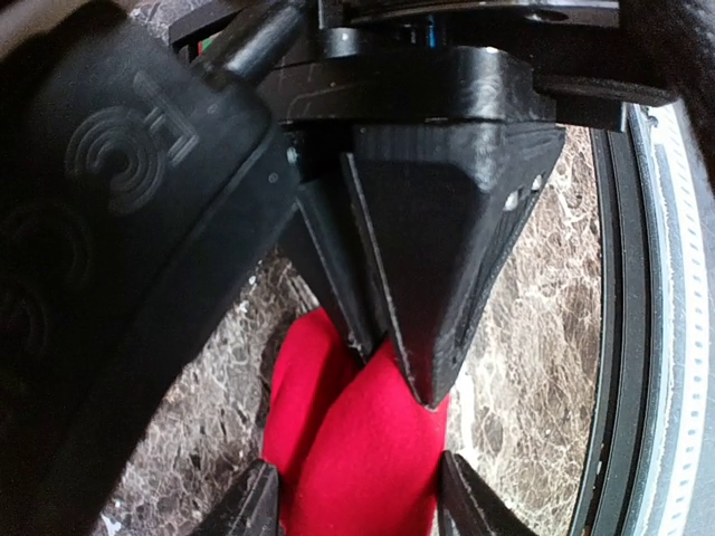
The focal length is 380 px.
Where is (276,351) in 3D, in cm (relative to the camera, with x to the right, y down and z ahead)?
(-2.1, 2.4, 11.2)

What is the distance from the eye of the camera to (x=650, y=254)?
17.1 centimetres

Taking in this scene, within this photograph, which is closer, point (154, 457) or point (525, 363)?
point (154, 457)

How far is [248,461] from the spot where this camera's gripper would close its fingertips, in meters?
0.03

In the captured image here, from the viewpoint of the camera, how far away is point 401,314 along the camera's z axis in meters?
0.07

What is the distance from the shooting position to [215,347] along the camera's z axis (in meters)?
0.11

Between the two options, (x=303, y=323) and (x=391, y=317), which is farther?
(x=303, y=323)

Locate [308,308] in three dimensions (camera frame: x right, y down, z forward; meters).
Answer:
(-0.012, 0.012, 0.117)

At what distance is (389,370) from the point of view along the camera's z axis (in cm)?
8.9

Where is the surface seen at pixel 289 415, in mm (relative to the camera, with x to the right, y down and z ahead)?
(-16, 40, 98)

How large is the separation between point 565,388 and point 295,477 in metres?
0.11

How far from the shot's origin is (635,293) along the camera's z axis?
16.0 centimetres

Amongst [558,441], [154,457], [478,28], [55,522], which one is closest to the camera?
[55,522]

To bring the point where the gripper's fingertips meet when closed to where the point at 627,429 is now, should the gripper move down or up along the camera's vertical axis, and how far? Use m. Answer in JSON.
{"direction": "down", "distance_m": 0.026}

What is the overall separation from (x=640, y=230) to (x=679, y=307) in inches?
2.08

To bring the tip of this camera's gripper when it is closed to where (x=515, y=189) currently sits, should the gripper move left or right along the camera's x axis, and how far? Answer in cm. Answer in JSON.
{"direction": "right", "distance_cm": 2.4}

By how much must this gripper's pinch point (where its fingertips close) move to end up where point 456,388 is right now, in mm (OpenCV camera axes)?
(35, -11, 34)

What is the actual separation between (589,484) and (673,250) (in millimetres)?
145

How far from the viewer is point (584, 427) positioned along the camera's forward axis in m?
0.14

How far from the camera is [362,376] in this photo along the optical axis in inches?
3.61

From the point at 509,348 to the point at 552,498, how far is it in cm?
7.1

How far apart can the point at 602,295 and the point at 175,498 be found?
18.9 centimetres

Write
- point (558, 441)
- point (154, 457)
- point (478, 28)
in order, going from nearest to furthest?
point (478, 28), point (154, 457), point (558, 441)

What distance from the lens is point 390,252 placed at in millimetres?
61

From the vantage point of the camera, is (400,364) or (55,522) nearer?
(55,522)

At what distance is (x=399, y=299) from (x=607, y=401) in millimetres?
142

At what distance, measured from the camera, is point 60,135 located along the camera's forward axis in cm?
1.6
